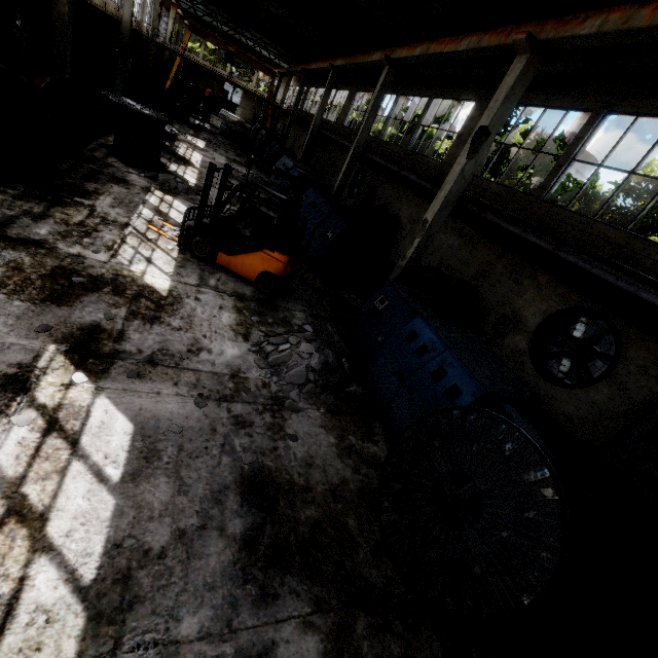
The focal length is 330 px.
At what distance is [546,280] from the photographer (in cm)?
976

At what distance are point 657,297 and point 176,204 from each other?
1234 cm

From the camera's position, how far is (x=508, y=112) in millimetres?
8945

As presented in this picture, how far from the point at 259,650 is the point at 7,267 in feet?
21.2

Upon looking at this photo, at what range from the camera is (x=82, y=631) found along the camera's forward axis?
101 inches

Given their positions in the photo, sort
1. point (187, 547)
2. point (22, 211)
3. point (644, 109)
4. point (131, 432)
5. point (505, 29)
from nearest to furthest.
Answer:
point (187, 547), point (131, 432), point (22, 211), point (644, 109), point (505, 29)

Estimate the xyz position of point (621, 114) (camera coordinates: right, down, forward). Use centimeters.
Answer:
(795, -583, 895)

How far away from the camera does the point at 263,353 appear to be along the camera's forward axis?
6312 mm

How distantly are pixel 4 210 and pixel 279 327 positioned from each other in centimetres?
588

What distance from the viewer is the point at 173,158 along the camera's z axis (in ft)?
50.2

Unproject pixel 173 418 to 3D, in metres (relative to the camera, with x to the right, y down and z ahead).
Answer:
(-2.08, 1.20, 4.39)

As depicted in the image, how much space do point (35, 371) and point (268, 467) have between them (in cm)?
317

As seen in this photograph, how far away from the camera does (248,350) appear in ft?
20.5

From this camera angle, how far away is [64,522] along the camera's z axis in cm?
305

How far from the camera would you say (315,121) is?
963 inches

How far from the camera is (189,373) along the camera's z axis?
5.15 meters

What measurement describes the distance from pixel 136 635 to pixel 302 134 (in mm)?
44029

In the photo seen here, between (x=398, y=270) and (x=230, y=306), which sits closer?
(x=230, y=306)

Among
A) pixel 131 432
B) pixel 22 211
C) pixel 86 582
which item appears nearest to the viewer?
pixel 86 582

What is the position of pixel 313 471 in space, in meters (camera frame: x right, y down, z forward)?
(-0.23, 2.02, 4.66)

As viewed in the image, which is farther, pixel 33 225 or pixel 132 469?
pixel 33 225

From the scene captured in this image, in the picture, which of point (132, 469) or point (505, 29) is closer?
point (132, 469)

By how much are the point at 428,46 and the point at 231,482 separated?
16.0 metres
